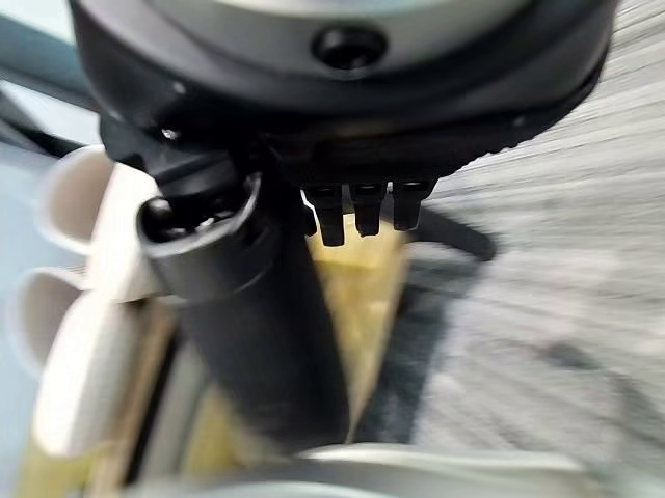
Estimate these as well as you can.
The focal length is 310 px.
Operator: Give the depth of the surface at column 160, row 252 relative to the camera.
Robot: It's about 2.2 inches away.
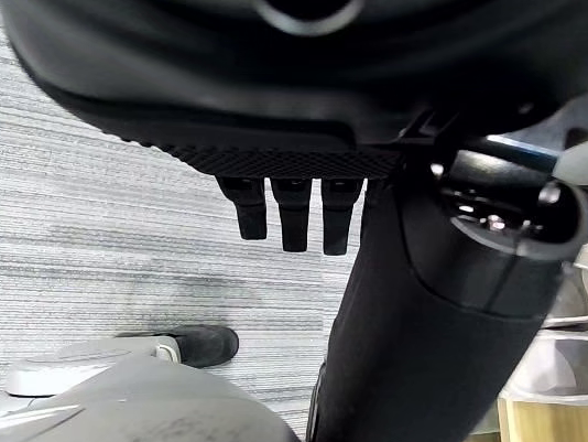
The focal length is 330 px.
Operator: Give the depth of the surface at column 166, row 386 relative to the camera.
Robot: It's about 5.7 inches away.
